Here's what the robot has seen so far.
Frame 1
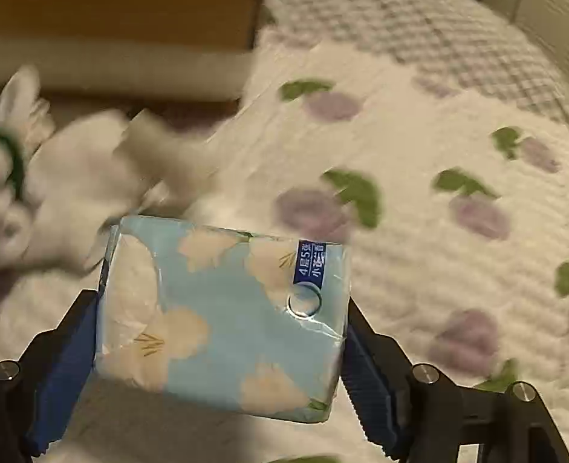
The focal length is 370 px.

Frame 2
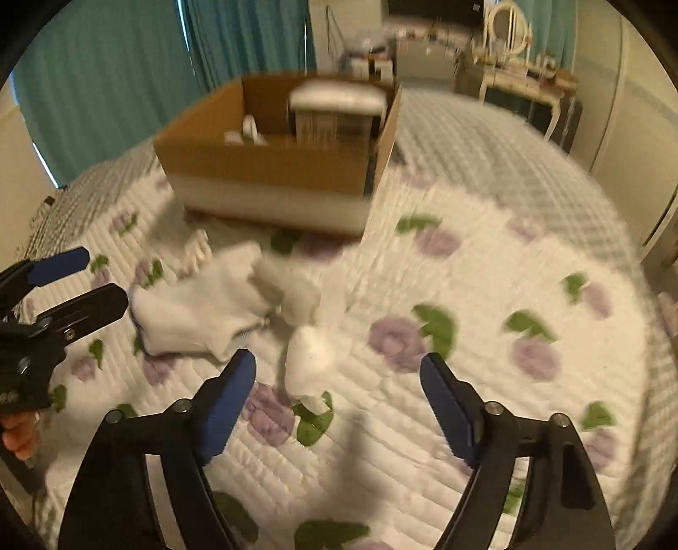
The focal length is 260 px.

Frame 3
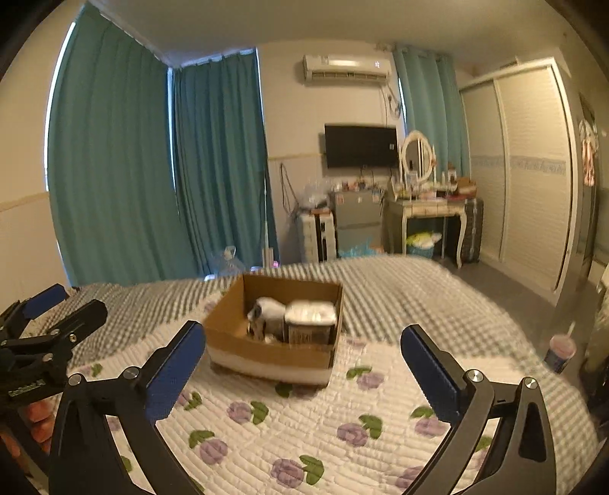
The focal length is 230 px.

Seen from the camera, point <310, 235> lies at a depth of 192 cm.
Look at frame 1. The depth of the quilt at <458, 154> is 26 cm.
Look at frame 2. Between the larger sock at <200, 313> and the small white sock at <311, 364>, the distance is 9 cm.
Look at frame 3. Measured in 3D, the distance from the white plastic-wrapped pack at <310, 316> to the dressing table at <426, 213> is 192 cm.
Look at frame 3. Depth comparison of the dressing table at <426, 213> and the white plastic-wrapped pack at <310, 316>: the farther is the dressing table.
